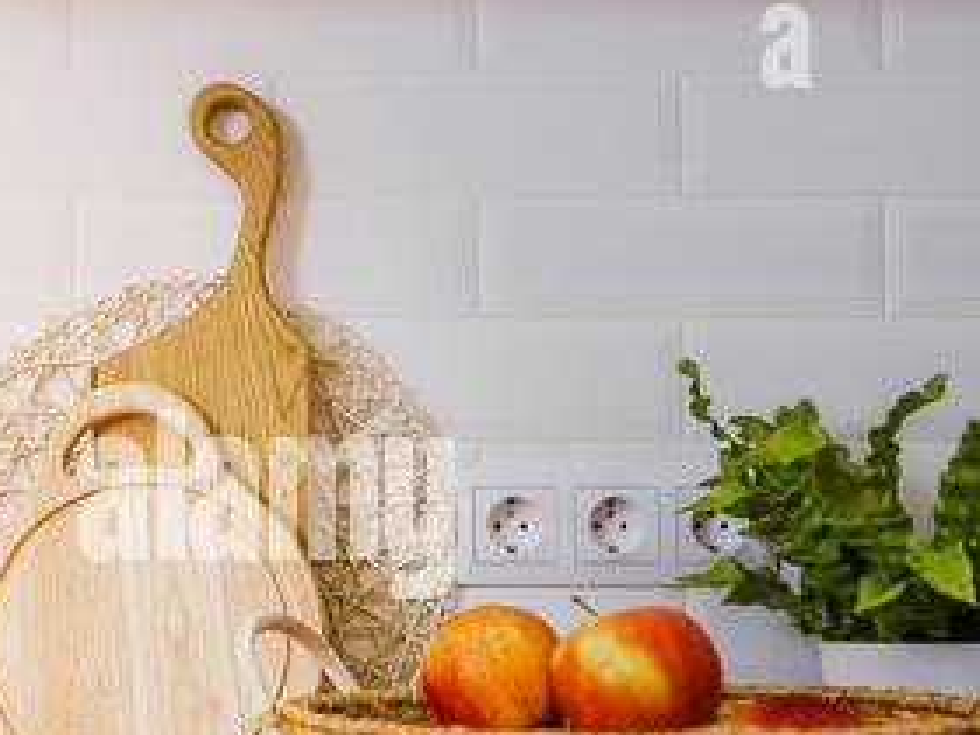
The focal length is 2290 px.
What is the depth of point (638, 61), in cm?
151.5
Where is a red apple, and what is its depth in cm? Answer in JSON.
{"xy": [638, 673], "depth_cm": 119.9}
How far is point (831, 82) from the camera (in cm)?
151.3
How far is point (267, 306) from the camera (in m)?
1.486
